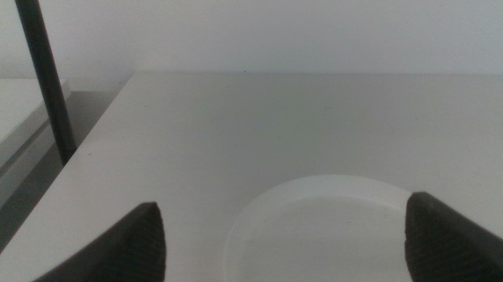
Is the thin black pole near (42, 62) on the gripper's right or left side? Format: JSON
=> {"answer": "left"}
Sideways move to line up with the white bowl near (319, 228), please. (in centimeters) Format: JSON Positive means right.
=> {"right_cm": 3.2}
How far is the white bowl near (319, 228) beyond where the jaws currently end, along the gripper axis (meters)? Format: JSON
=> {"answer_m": 0.175}
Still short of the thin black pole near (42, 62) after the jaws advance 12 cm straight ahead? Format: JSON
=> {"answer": true}
